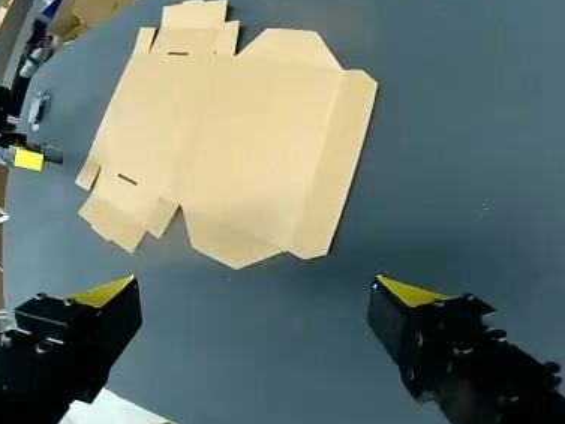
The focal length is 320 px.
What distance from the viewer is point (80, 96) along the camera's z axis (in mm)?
488

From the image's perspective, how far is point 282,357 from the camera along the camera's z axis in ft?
0.961

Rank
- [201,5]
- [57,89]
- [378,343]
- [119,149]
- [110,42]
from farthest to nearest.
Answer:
1. [57,89]
2. [110,42]
3. [119,149]
4. [201,5]
5. [378,343]

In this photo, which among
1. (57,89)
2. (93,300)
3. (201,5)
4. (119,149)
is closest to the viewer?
(93,300)

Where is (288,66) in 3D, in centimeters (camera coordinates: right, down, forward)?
(0.8, -15.9, 32.1)

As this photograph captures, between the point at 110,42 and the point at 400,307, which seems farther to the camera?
the point at 110,42

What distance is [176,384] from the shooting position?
33.6cm

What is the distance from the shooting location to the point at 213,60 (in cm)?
36.3

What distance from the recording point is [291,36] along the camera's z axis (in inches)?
12.69

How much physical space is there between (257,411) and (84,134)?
50.2 cm

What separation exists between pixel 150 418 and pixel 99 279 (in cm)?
137.6

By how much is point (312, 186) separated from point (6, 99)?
0.451 metres

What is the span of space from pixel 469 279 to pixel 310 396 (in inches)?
7.27

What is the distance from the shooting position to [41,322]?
2.46 inches

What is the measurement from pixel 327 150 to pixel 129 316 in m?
0.240

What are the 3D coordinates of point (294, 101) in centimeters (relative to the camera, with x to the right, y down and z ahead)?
(1.3, -11.5, 31.5)

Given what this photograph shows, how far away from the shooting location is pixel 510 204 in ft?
0.750

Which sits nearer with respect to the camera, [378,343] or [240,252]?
[378,343]

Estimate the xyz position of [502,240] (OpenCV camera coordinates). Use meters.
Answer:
(0.194, 0.031, 0.229)

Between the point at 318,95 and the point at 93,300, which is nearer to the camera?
the point at 93,300

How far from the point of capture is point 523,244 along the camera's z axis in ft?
0.723

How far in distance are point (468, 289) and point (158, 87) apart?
17.64 inches

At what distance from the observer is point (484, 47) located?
24.2 centimetres
